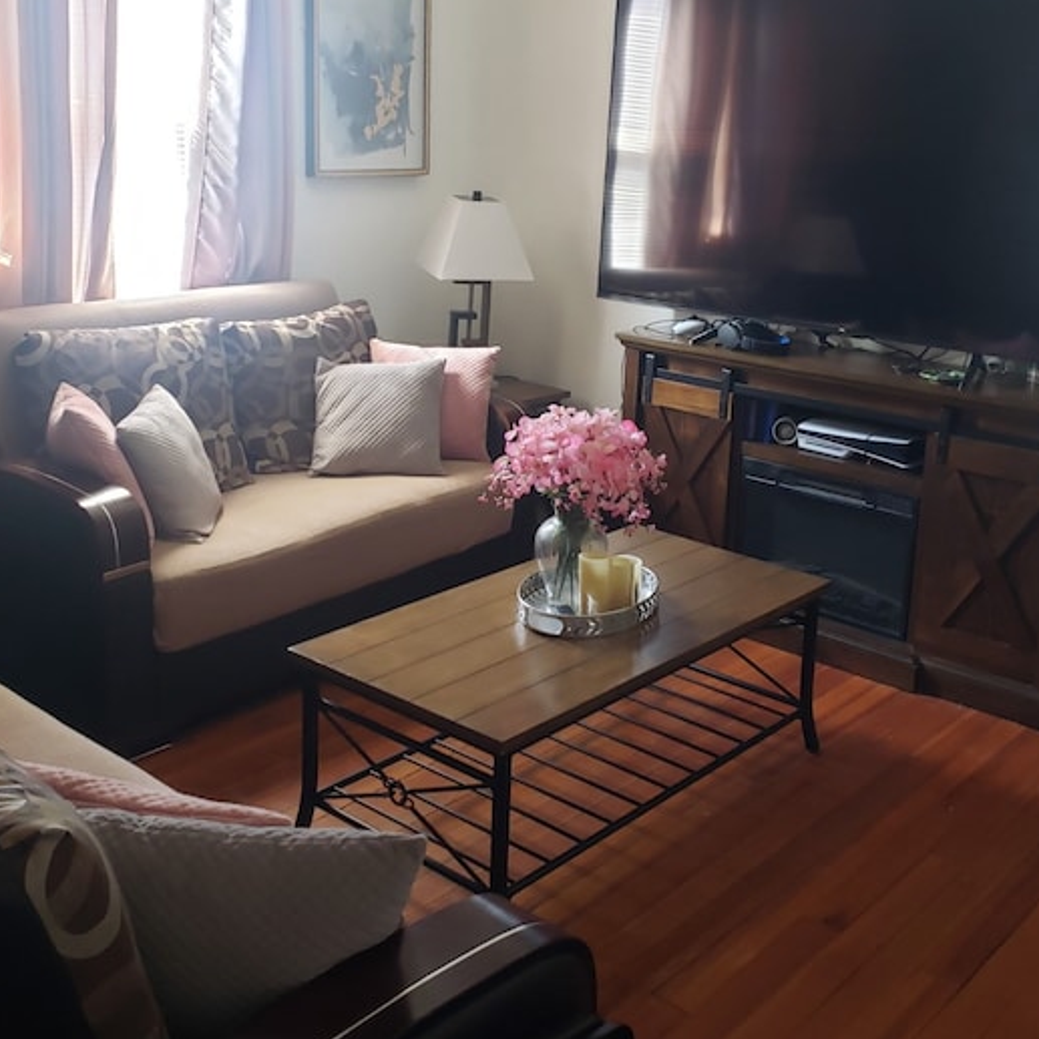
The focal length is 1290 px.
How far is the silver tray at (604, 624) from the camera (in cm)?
267.0
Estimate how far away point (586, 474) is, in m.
2.658
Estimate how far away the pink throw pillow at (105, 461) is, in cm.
306.1
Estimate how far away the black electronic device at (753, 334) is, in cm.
386.1
